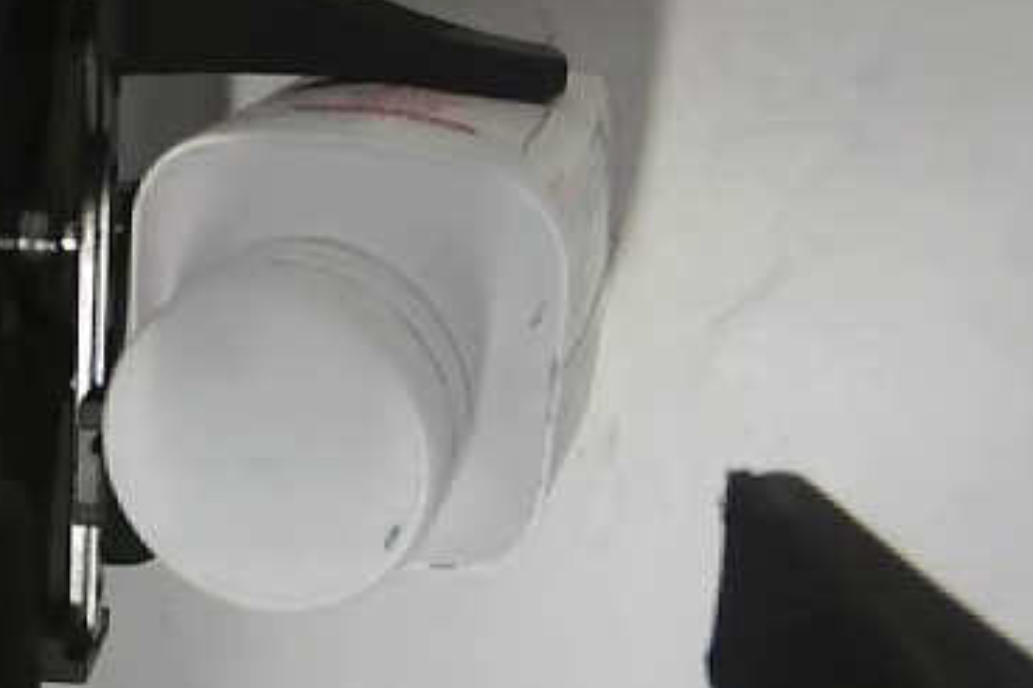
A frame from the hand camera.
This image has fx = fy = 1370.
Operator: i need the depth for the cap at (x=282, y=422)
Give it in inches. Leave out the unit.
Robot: 6
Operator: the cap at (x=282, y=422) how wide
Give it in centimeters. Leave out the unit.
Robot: 4
